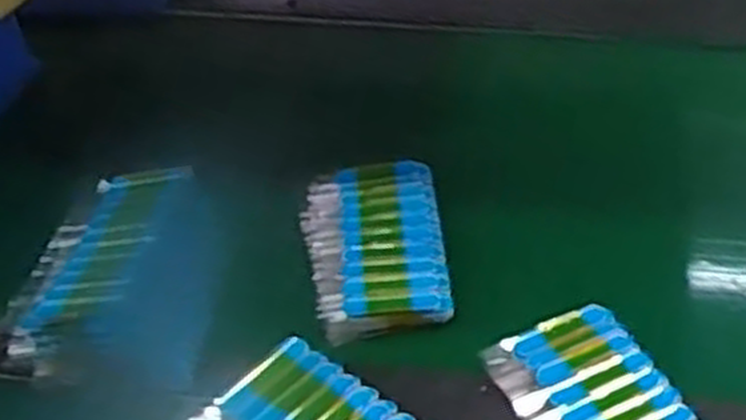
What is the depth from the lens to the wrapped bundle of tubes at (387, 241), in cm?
69.9
